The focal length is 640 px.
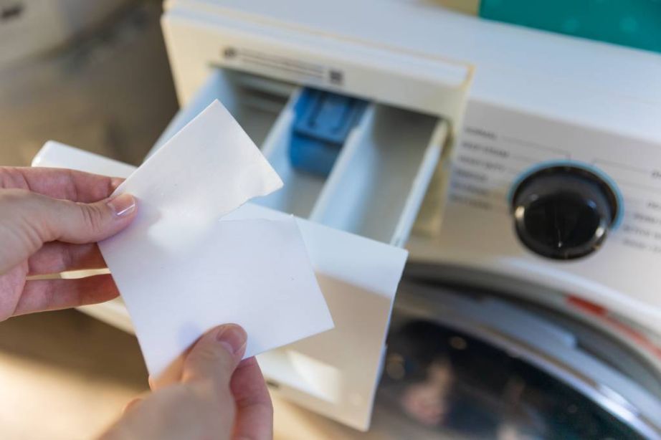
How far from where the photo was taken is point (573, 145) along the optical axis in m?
0.43

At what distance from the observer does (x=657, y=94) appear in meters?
0.43

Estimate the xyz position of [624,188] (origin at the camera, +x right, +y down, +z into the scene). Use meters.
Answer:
(0.20, -0.02, 0.44)

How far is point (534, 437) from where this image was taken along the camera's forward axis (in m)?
0.57

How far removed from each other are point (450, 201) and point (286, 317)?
0.64 ft

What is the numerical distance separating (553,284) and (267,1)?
333mm

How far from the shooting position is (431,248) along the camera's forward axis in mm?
576

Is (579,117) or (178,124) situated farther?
(178,124)

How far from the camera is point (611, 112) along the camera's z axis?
0.42 m

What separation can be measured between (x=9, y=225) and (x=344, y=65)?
262 mm

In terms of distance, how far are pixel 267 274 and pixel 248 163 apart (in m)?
0.07

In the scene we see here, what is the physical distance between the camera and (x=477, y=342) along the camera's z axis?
59 centimetres

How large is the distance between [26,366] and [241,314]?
0.35 meters

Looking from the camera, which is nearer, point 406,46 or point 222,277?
point 222,277

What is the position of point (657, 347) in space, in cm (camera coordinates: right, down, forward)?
(28, 11, 55)

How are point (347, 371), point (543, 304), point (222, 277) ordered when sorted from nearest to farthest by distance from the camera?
point (222, 277) → point (347, 371) → point (543, 304)

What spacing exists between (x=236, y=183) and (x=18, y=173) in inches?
6.0

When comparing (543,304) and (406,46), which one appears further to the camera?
(543,304)

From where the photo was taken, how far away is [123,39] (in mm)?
701

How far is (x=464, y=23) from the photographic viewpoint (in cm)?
50

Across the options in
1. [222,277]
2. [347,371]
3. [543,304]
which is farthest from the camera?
[543,304]

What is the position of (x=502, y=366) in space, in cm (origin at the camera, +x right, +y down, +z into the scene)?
(16, 14, 59)

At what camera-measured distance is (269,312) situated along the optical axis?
39 cm
